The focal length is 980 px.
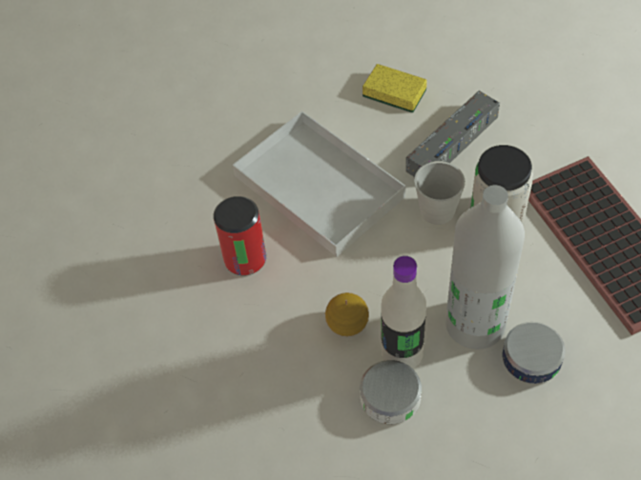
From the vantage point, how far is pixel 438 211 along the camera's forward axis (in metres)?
1.490

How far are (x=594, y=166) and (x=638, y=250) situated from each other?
0.560ft

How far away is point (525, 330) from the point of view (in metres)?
1.376

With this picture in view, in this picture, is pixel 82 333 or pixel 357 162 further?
pixel 357 162

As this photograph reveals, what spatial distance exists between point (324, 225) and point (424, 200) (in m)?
0.167

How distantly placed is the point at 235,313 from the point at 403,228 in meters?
0.295

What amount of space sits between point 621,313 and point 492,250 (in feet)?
1.036

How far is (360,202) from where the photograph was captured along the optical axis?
1.558m

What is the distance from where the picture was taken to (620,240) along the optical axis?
1474 millimetres

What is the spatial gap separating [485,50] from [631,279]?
526 millimetres

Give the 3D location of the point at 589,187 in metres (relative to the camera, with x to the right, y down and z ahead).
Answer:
(0.426, -0.084, 1.534)

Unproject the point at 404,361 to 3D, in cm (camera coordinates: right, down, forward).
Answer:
(11.8, 17.0, 136.4)

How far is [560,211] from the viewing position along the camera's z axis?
151.0 cm

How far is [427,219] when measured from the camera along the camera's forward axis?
152.5cm

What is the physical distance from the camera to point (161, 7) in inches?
72.58

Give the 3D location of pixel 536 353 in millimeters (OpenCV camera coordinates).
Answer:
(301, 159, 1354)

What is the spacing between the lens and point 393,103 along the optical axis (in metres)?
1.664

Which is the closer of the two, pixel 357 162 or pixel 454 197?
pixel 454 197

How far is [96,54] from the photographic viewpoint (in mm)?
1781

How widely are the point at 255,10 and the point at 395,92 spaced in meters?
0.351
